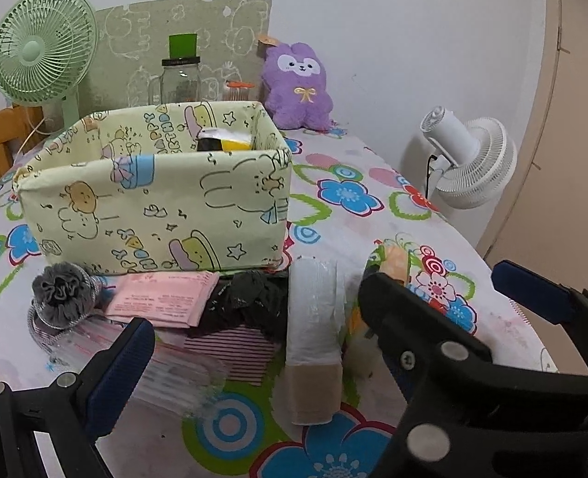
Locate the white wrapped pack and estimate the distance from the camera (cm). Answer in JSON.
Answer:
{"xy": [313, 324], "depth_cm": 14.6}

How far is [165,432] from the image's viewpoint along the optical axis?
11.6 centimetres

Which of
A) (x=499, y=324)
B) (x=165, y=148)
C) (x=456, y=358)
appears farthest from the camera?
(x=165, y=148)

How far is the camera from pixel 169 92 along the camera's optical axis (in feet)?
1.391

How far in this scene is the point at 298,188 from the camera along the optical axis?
1.103 feet

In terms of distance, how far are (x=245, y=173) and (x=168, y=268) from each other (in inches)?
3.74

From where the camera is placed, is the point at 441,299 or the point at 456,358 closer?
the point at 456,358

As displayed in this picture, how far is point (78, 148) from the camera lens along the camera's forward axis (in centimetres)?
20.8

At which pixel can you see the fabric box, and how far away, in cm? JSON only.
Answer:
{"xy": [153, 195], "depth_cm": 15.9}

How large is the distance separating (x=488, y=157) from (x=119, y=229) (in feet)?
2.495

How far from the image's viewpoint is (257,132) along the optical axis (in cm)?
23.7

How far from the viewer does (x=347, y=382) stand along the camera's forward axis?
15.8 cm

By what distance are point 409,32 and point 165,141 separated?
2.323 feet

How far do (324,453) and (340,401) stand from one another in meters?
0.034

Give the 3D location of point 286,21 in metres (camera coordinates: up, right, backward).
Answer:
(0.493, -0.003, -0.506)

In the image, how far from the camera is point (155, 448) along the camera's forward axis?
4.23 inches

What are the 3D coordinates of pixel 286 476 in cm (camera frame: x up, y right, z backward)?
(-12.2, 0.0, -10.9)

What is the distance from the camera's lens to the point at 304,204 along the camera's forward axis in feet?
1.018

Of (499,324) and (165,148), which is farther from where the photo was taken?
(165,148)
